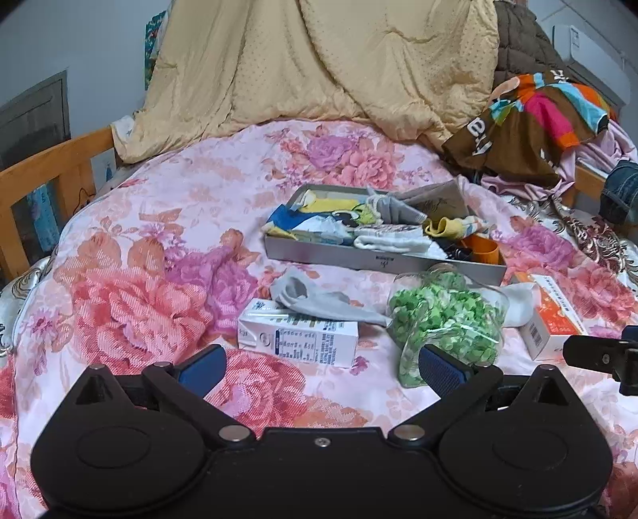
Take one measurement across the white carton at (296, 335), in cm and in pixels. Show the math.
Physical size: about 10.9 cm
Edge pixels: (238, 320), (355, 350)
Size in pixels = sqrt((355 - 238)^2 + (350 - 320)^2) = 121 px
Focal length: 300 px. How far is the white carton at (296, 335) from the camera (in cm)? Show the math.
Distance from the camera = focal length * physical size / size in pixels = 300 * 10.9 / 121 = 27.0 cm
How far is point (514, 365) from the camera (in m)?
0.271
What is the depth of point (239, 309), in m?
0.321
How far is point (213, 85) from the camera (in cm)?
75.5
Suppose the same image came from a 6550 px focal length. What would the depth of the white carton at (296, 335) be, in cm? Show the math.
Distance from the camera = focal length * physical size / size in pixels = 6550 * 10.9 / 121 = 590.0 cm
